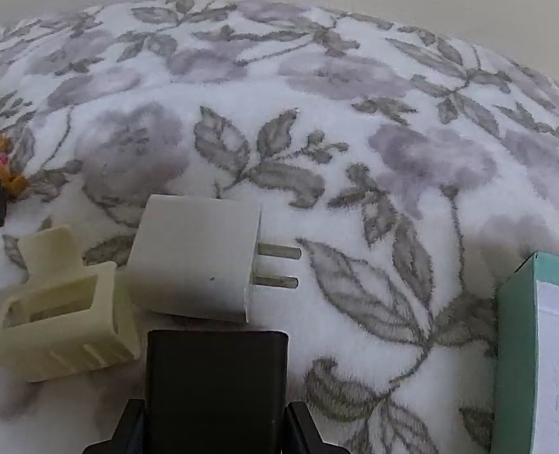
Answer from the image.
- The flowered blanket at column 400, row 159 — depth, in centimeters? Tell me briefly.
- The camera sees the flowered blanket at column 400, row 159 at a depth of 19.1 centimeters.
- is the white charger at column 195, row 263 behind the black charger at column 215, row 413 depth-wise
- yep
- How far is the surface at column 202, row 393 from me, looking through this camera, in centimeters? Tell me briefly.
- In this image, the depth of the surface at column 202, row 393 is roughly 9.6 centimeters.
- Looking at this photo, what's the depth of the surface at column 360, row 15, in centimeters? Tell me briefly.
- The camera is separated from the surface at column 360, row 15 by 29.0 centimeters.
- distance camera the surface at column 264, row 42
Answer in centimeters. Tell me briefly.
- The surface at column 264, row 42 is at a depth of 25.6 centimeters.
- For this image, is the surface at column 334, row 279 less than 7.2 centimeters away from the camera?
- nope
